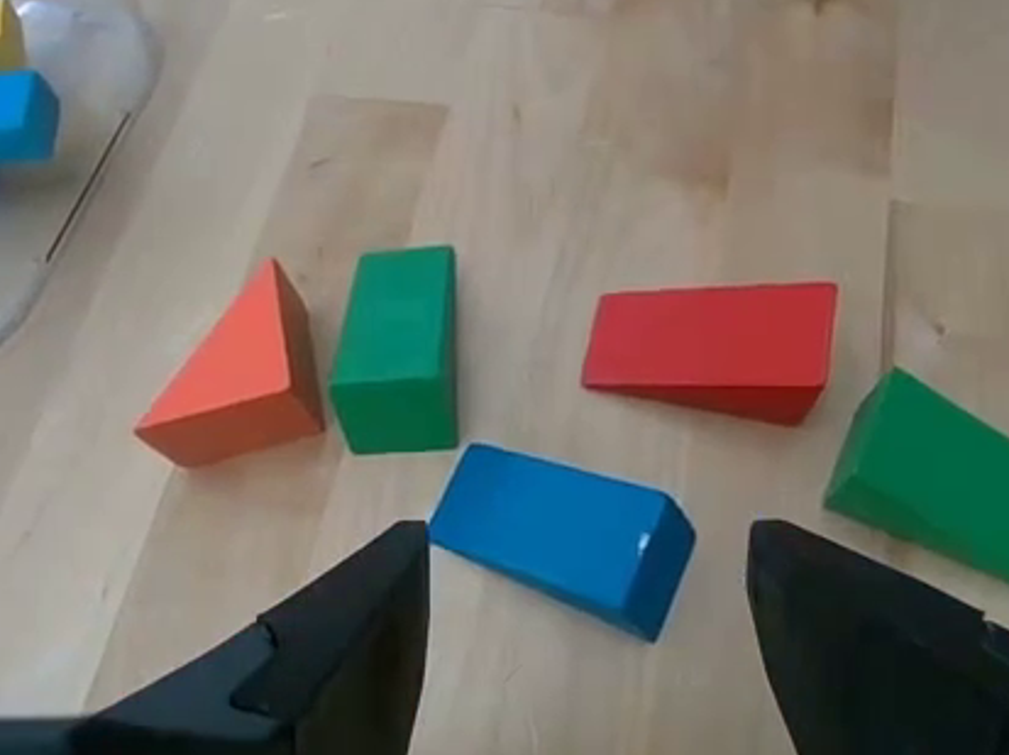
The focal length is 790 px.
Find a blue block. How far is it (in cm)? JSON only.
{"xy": [558, 538], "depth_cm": 18.8}
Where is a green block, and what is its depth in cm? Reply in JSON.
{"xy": [394, 350], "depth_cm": 20.7}
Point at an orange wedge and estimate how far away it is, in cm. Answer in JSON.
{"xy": [238, 377], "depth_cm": 20.0}
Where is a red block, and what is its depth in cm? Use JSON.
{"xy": [712, 350], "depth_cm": 20.2}
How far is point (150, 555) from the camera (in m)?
0.214
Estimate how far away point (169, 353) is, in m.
0.237
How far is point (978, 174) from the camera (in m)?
0.234
